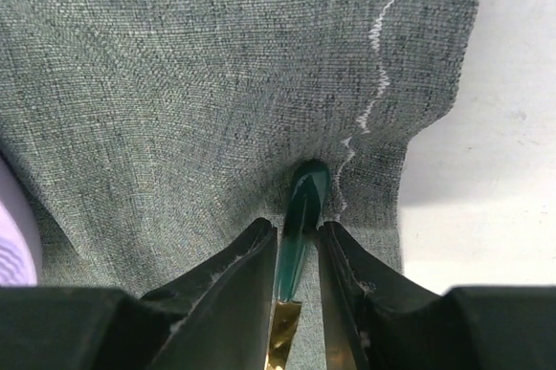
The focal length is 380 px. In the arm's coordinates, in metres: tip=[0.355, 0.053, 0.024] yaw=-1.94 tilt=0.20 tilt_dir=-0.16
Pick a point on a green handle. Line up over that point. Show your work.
Green handle: at (305, 197)
Spot straight below the gripper: (296, 226)
Gap right in the picture ≈ 0.004 m
Gap up in the picture ≈ 0.019 m
Picture right, in the arm's axes = (cos(yaw), sin(yaw)) = (cos(-1.94), sin(-1.94)) = (-0.361, -0.933)
Picture up, in the arm's axes = (-sin(yaw), cos(yaw)) = (0.933, -0.361)
Move = gap right * picture right + gap up * picture up = 0.004 * (-0.361, -0.933) + 0.019 * (0.933, -0.361) = (0.016, -0.011) m
Goal = tip + move = (0.355, 0.053) + (0.016, -0.011) = (0.371, 0.042) m
Length of the move = sqrt(0.016^2 + (-0.011)^2) = 0.019 m
Lined up before the move (within 0.02 m)? 0.019 < 0.02, so yes
